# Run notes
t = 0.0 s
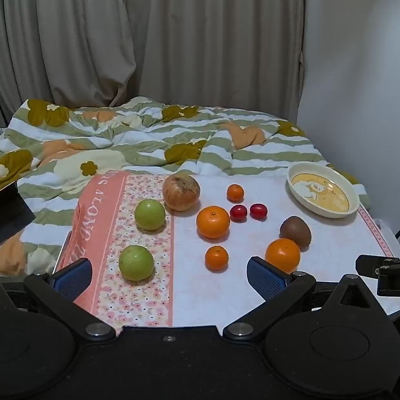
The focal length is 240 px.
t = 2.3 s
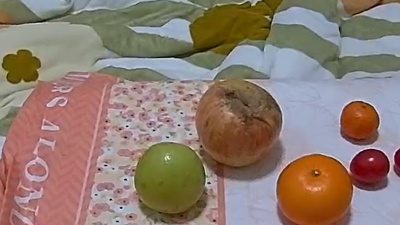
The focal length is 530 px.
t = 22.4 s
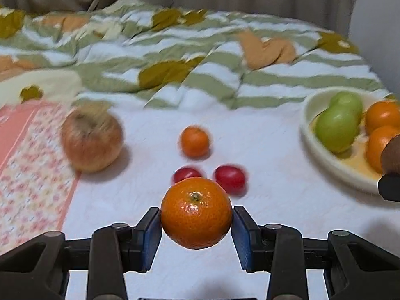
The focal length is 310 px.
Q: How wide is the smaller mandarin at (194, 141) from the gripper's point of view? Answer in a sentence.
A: Edge to edge, the smaller mandarin at (194, 141) spans 3.7 cm.
